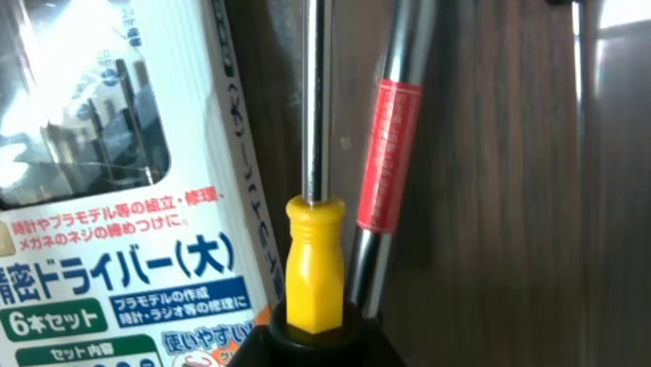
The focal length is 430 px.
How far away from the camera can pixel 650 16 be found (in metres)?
0.11

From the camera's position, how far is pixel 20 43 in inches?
3.70

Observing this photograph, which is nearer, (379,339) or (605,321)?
(379,339)

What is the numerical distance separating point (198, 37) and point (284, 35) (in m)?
0.03

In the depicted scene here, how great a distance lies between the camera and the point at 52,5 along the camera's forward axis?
92 mm

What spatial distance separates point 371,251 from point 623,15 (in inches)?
3.36

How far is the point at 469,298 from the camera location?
0.13 metres

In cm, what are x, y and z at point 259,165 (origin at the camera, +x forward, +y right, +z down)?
(11.8, -1.8, -0.5)

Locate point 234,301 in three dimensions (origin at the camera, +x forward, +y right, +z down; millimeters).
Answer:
(105, -23, 29)

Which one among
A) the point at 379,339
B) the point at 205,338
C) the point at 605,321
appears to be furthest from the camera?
the point at 605,321

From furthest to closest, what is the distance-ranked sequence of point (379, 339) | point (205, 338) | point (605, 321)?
1. point (605, 321)
2. point (205, 338)
3. point (379, 339)

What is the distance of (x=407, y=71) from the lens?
0.346ft

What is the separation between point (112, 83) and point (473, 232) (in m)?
0.10

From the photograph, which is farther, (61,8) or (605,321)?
(605,321)

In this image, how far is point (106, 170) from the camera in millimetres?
100

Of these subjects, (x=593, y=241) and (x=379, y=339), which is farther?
(x=593, y=241)

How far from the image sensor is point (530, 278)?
0.12 meters

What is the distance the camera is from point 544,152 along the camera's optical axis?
0.12 metres

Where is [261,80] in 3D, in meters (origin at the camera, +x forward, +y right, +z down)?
(0.114, -0.017, -0.027)

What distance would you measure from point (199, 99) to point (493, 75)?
0.242 feet

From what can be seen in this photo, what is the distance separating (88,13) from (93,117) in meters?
0.02

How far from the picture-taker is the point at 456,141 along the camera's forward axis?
117mm
